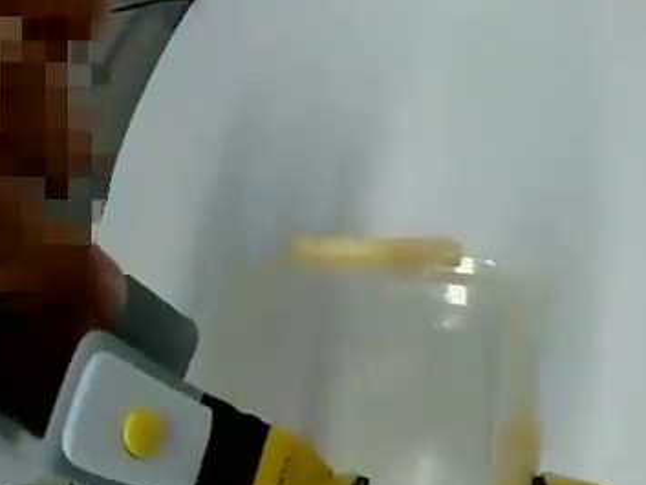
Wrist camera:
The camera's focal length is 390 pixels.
(1) Tell me how far into the scene pixel (174, 202) sits, measured from the camera.
Solution: Pixel (174, 202) sits about 27.6 cm away.
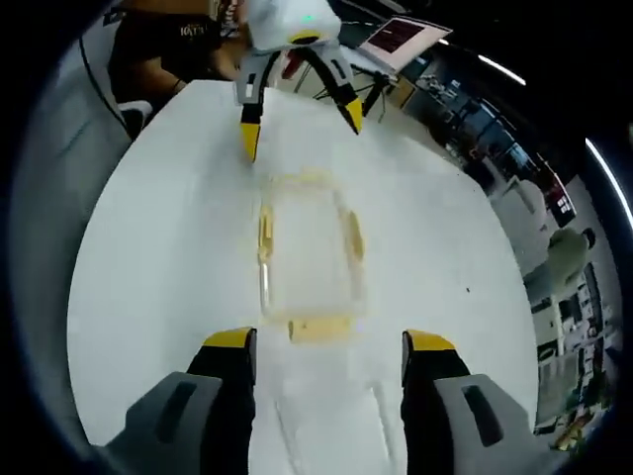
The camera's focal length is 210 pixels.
(2) Tell me how far into the scene pixel (347, 208) sits, measured from the camera.
Solution: Pixel (347, 208) sits about 28.8 cm away.
